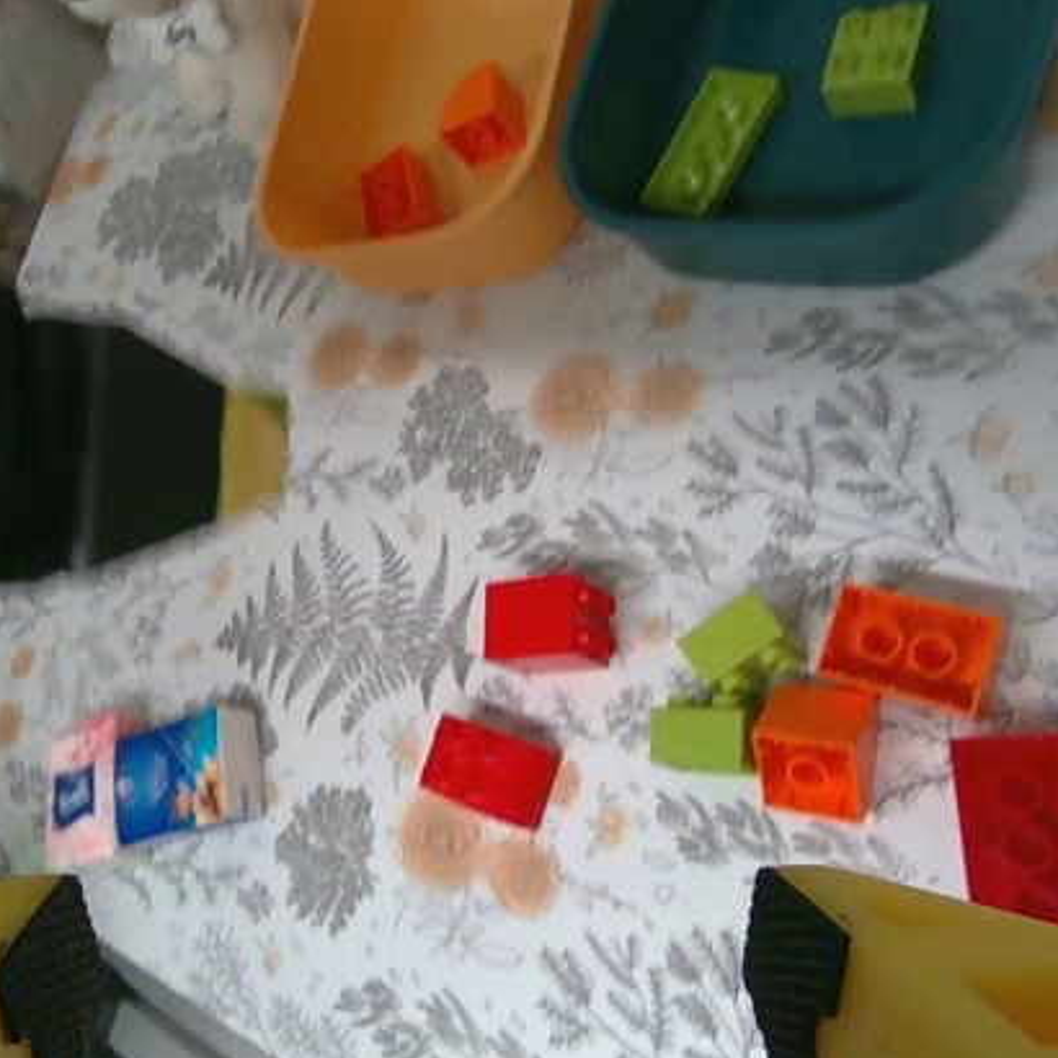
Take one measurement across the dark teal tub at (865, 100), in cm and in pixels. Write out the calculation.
Physical size ~ 16.2 cm
Edges: (574, 100), (1036, 100)
Size in the image = 1036 - 574 = 462 px
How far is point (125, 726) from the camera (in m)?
0.52
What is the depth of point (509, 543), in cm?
43.4
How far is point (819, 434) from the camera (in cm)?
36.9
